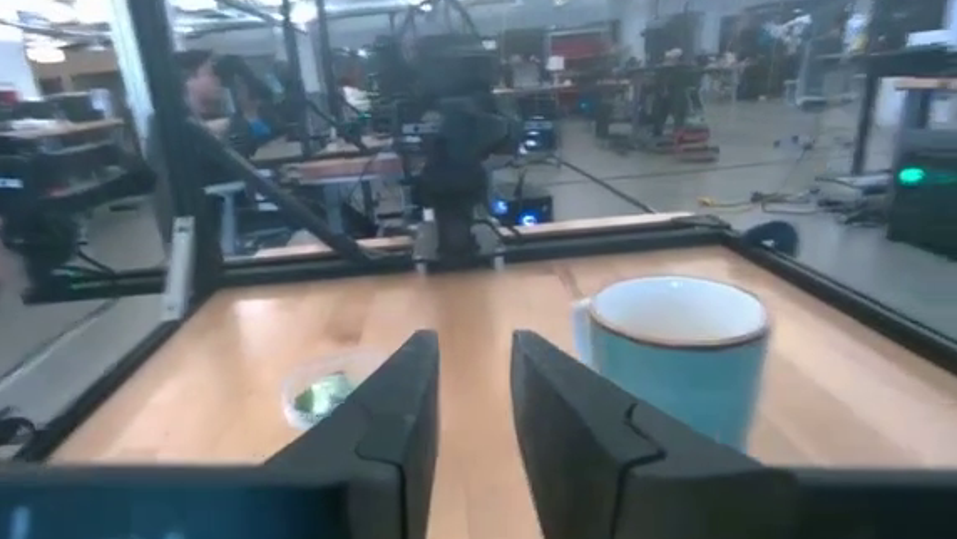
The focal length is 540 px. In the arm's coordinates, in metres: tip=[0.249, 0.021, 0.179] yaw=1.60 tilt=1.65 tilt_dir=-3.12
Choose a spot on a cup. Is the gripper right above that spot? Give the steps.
Cup: pixel (673, 374)
Spot straight below the gripper: below the picture
Offset right in the picture ≈ 0.105 m
Offset up in the picture ≈ 0.144 m
Picture right, in the arm's axes = (cos(yaw), sin(yaw)) = (cos(1.60), sin(1.60)) = (-0.029, 1.000)
Picture up, in the arm's axes = (-sin(yaw), cos(yaw)) = (-1.000, -0.029)
Move = offset right × picture right + offset up × picture up = 0.105 × (-0.029, 1.000) + 0.144 × (-1.000, -0.029) = (-0.147, 0.101) m
New position = tip + move = (0.249, 0.021) + (-0.147, 0.101) = (0.102, 0.122) m
Length of the move = √((-0.147)² + 0.101²) = 0.178 m
Lined up (within 0.02 m)? 0.178 ≥ 0.02, so no
